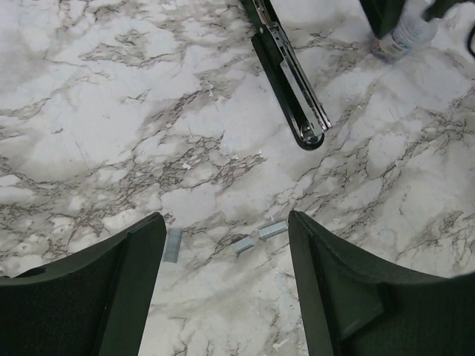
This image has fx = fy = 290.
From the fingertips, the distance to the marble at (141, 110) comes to 0.205 m.
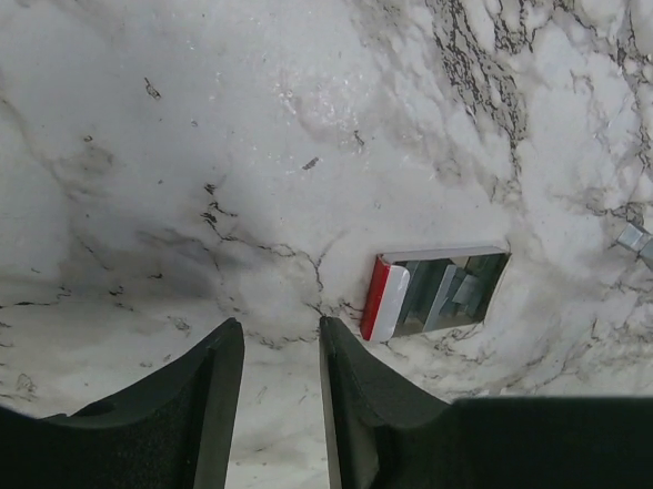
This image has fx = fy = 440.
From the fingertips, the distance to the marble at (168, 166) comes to 0.063 m.
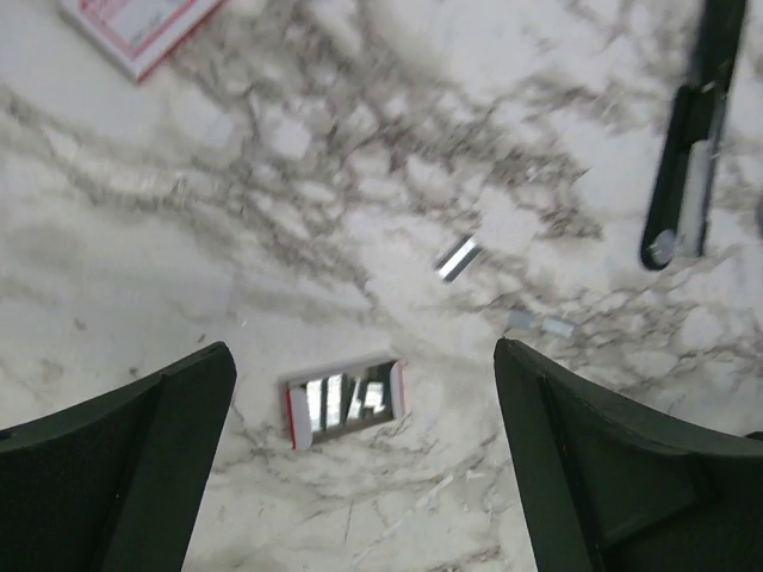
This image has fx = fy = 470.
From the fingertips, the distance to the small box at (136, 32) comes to 0.178 m.
